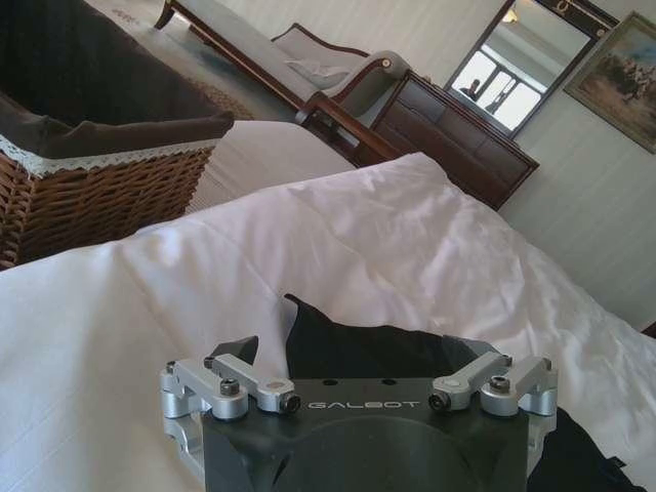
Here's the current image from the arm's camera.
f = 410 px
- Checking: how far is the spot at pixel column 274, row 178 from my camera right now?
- I'd say 104.4 cm.
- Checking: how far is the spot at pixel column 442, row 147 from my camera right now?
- I'd say 290.5 cm.
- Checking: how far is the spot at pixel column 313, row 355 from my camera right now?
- I'd say 34.8 cm.
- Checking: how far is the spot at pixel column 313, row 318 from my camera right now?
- I'd say 36.0 cm.
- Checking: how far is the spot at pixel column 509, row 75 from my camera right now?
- I'd say 300.7 cm.
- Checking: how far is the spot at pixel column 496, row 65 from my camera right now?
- I'd say 301.5 cm.
